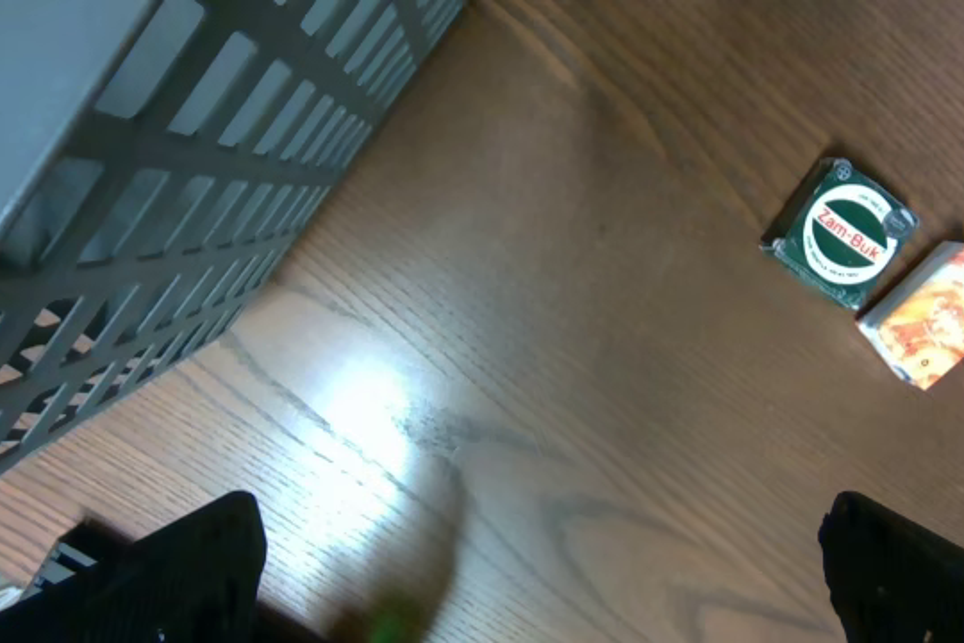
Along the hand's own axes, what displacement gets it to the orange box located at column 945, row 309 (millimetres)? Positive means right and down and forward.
+233, +66, +229
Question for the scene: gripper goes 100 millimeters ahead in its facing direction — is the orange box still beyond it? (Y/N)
Y
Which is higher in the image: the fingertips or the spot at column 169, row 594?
the fingertips
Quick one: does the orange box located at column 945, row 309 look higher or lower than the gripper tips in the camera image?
higher
